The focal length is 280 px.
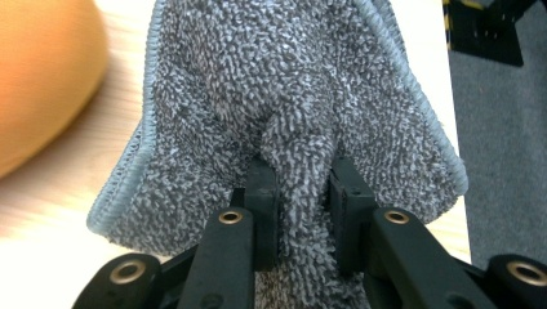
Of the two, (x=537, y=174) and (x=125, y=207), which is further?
(x=537, y=174)

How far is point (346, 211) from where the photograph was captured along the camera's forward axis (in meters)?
0.077

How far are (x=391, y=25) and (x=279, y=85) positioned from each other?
0.235 ft

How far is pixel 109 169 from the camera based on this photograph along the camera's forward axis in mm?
159

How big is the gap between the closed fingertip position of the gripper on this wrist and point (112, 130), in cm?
12.2

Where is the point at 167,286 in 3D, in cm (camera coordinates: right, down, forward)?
(-2.4, 2.9, 6.2)

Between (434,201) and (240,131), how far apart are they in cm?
8.2

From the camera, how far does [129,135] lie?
169 millimetres

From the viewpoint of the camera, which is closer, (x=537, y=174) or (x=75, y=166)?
(x=75, y=166)

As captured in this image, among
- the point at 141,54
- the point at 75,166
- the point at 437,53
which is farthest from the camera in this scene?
the point at 437,53

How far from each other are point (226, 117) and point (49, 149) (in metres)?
0.128

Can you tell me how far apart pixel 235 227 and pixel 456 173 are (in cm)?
9.4

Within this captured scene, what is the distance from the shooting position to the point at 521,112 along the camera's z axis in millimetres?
1071

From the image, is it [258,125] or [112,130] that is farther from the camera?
[112,130]

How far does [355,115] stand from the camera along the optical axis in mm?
110

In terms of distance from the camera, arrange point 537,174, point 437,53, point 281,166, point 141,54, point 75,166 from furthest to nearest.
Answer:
point 537,174
point 437,53
point 141,54
point 75,166
point 281,166

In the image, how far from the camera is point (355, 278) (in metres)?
0.080

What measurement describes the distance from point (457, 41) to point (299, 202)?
142.4cm

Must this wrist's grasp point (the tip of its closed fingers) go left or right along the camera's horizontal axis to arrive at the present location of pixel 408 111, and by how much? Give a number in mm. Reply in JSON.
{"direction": "right", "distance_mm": 44}

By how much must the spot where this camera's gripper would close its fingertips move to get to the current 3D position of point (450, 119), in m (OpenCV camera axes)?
(0.122, -0.035, 0.092)

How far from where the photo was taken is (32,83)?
0.121 metres

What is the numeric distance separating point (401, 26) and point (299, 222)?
22.3 centimetres

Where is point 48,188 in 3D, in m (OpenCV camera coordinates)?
(-0.122, 0.018, 0.151)

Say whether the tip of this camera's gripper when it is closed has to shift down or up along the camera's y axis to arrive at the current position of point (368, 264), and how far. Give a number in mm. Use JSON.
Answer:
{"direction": "down", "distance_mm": 21}

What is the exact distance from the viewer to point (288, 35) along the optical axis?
97 millimetres

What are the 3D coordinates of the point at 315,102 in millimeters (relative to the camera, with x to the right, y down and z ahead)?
(14, -18, 93)

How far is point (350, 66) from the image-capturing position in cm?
11.3
